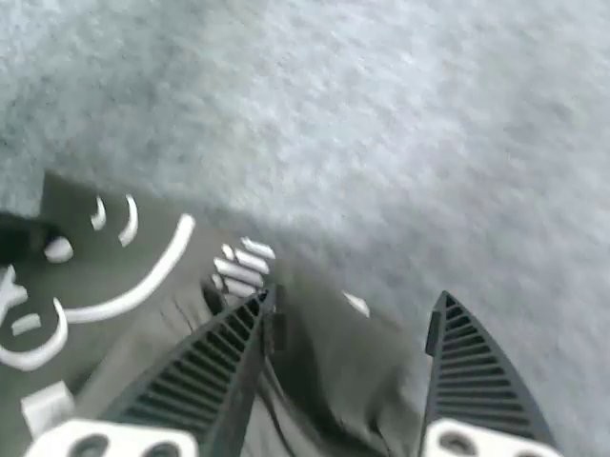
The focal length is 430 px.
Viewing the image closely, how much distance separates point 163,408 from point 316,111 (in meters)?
0.156

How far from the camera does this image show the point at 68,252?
6.97 inches

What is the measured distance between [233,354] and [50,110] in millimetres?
160

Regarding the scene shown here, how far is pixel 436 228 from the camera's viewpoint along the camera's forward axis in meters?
0.205

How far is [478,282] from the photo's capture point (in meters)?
0.205

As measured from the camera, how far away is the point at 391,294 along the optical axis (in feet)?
0.658

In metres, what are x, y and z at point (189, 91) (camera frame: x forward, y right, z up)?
(0.201, -0.058, 0.064)

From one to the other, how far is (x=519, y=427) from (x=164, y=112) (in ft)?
0.604

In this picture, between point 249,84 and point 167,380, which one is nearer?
point 167,380

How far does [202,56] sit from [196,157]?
48 mm

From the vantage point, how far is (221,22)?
205 millimetres

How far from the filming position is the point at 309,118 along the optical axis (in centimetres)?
20.5

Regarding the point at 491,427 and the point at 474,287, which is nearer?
the point at 491,427

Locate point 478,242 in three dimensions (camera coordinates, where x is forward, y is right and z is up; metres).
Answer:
(0.206, 0.079, -0.006)

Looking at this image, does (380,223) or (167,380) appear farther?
(380,223)

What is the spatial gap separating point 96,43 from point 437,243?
7.25 inches

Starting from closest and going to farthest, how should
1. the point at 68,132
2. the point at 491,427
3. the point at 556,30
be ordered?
the point at 491,427
the point at 68,132
the point at 556,30

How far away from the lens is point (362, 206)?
0.666 ft

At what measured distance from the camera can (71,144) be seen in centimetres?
19.4

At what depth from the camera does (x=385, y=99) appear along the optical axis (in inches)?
8.23

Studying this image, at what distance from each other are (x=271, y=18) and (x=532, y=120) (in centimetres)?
13.8

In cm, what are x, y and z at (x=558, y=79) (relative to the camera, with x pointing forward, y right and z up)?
(21.7, 12.3, 7.5)

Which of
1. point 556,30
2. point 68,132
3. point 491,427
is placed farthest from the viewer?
point 556,30
